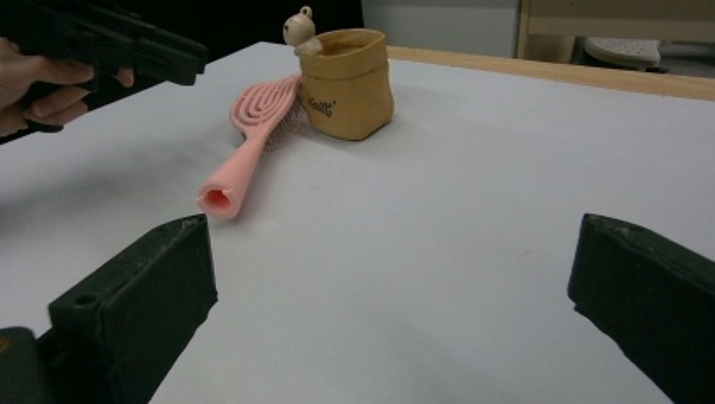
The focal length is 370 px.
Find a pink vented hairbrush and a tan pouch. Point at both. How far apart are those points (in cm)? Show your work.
Pink vented hairbrush: pixel (267, 108), depth ≈ 34.0 cm
Tan pouch: pixel (346, 93), depth ≈ 29.9 cm
Offset across the image ≈ 7.5 cm
Depth offset = 34.0 - 29.9 = 4.1 cm
Straight-line distance = √(offset across the image² + depth offset²) = √(7.5² + 4.1²) = 8.5 cm
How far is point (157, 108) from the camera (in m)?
0.49
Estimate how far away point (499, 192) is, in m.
0.24
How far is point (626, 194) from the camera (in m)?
0.22
